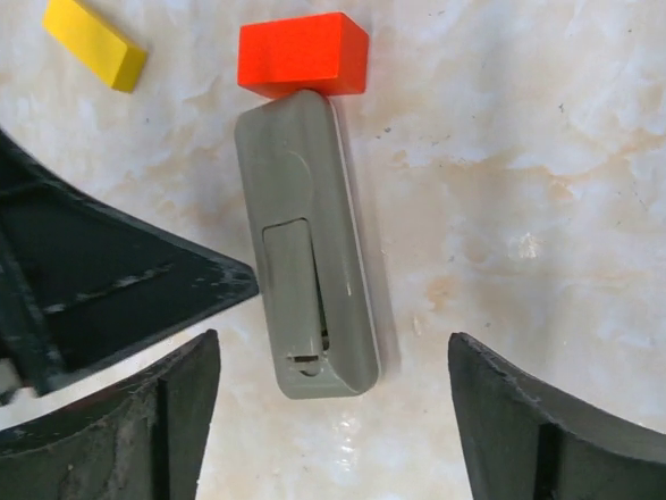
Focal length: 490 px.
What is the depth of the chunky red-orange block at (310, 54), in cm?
21.1
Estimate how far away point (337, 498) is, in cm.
23.3
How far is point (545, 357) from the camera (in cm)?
18.6
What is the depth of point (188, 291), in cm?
18.7
